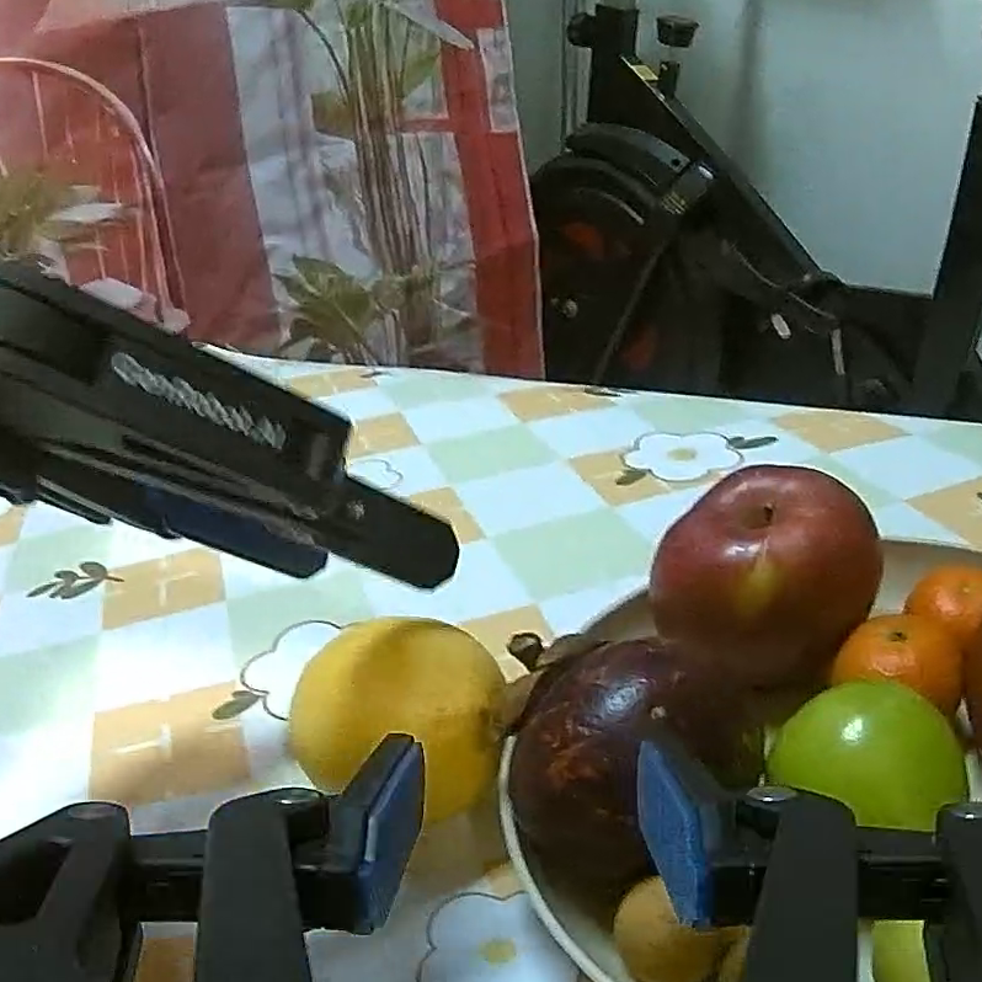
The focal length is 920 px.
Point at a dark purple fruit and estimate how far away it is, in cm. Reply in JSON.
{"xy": [572, 774], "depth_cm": 18.6}
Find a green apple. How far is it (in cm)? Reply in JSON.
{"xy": [873, 747], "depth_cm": 17.9}
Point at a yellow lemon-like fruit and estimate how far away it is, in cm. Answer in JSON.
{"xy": [428, 681], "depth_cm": 21.7}
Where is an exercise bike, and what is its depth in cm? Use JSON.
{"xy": [674, 281], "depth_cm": 118.4}
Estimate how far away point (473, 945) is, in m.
0.20
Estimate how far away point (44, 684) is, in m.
0.31
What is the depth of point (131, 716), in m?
0.29
